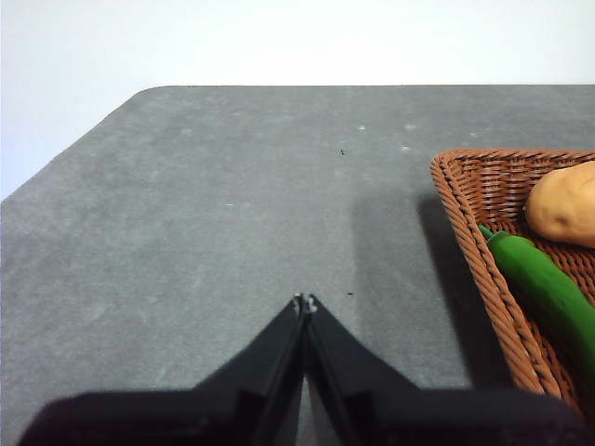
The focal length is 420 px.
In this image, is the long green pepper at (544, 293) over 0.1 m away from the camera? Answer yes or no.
Yes
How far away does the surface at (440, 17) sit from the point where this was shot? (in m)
Around 0.667 m.
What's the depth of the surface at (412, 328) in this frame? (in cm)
I'd estimate 27.8 cm.
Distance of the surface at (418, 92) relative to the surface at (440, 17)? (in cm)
The distance is about 11.6 cm.
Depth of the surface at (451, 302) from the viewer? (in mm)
Roughly 297 mm.
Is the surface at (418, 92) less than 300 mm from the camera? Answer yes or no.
No
